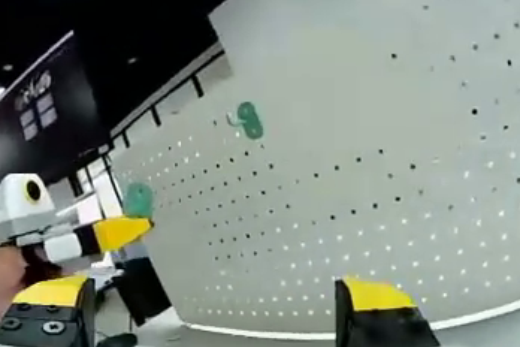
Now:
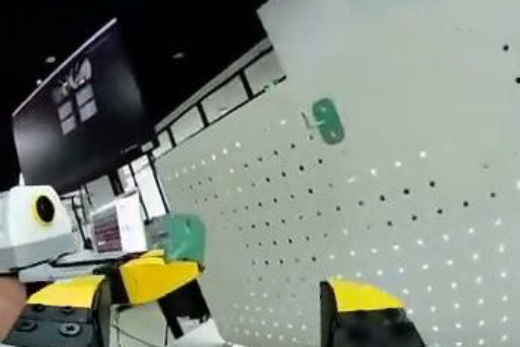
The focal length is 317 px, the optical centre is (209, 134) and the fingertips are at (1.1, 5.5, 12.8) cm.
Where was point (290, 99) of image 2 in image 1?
[231, 98]
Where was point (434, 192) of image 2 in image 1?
[369, 189]
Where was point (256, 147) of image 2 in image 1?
[203, 144]
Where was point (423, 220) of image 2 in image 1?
[361, 213]
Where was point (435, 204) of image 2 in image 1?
[371, 199]
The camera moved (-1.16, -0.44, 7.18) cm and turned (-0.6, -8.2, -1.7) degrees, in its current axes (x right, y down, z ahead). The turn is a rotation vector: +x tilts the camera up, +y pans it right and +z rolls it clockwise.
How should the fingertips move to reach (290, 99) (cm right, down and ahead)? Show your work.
Match in image 1: (231, 98)
Lens distortion: too large to triangulate
Depth by eye ≈ 31.9 cm
Right of the camera ≈ 8.4 cm
Down from the camera ≈ -3.6 cm
From the fingertips = (right, down, depth) - fingertips = (8.4, -3.6, 31.9) - (1.1, 5.5, 12.8) = (7.3, -9.1, 19.1) cm
Would closing now pinch that exact spot? no
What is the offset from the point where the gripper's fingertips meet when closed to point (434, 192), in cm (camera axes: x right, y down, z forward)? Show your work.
Match in image 1: (369, 189)
Lens distortion: too large to triangulate
Depth by eye ≈ 21.6 cm
Right of the camera ≈ 19.0 cm
Down from the camera ≈ 4.9 cm
From the fingertips = (right, down, depth) - fingertips = (19.0, 4.9, 21.6) - (1.1, 5.5, 12.8) = (17.9, -0.6, 8.8) cm
Would closing now pinch that exact spot? no
